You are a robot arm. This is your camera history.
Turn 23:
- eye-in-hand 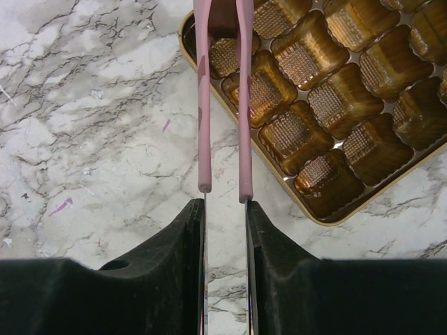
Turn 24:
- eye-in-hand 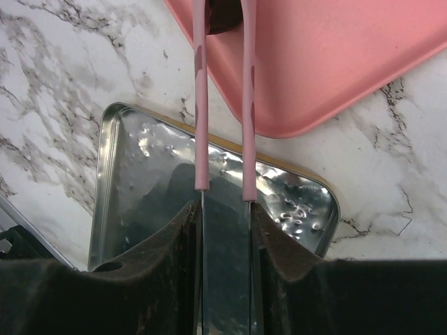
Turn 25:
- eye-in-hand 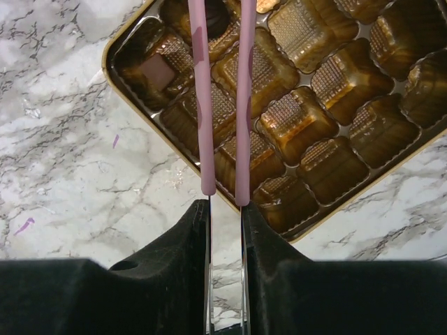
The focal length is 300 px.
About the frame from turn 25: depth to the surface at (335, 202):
0.216 m
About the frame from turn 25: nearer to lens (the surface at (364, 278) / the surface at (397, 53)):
The surface at (364, 278)
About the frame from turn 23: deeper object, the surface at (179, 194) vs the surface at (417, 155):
The surface at (179, 194)
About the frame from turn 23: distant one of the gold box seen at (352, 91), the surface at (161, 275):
The gold box seen at (352, 91)
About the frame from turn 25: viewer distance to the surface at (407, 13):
0.190 m
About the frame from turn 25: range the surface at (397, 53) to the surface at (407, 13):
0.032 m
